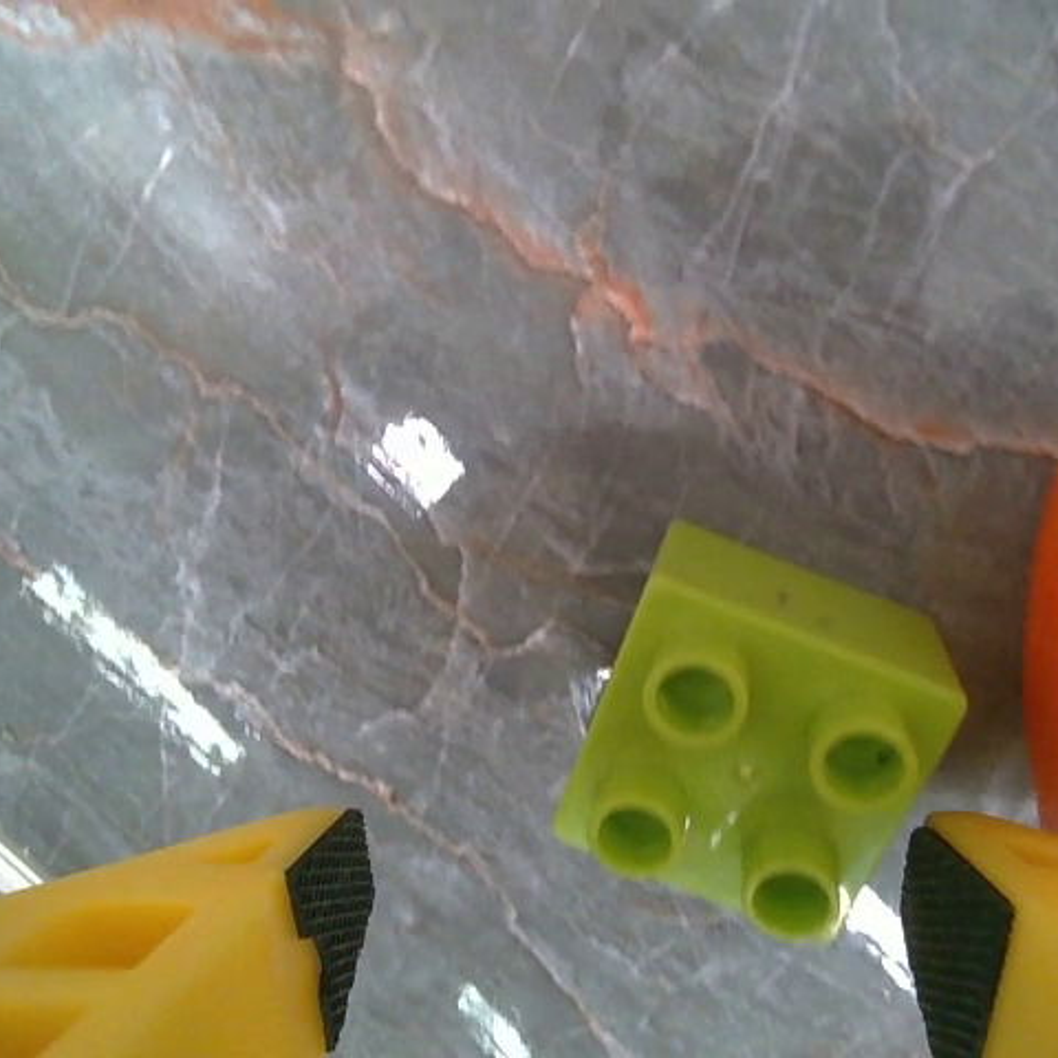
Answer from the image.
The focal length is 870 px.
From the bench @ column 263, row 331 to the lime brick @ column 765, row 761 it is 0.073 m.
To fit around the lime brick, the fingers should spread 0.030 m.
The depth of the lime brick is 0.083 m.
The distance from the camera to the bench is 0.099 m.
